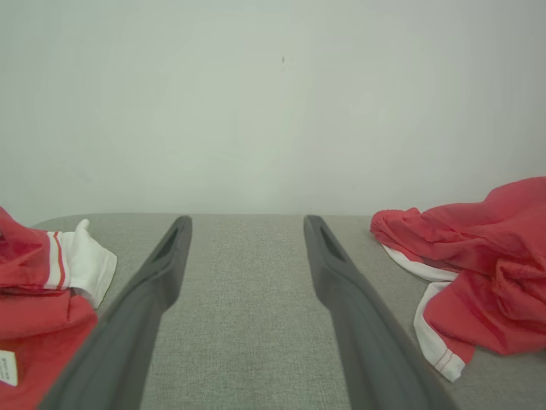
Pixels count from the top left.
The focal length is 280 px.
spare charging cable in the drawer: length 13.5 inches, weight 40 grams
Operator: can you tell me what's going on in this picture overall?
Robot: two gripper fingers reach out over a plain grey surface with a pale wall behind it. crumpled red fabric with white trim lies on both the left and right sides. the middle of the surface is empty.
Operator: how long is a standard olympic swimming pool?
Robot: an olympic swimming pool is 50 meters long.
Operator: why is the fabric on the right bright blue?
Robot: it isn't blue, the fabric on the right is red with white trim.
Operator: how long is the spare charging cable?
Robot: 13.5 inches
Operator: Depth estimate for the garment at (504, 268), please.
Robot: ~9.8 inches.
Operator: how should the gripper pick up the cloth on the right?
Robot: pinch a raised fold gently and lift slowly so the fabric doesn't snag or slip.
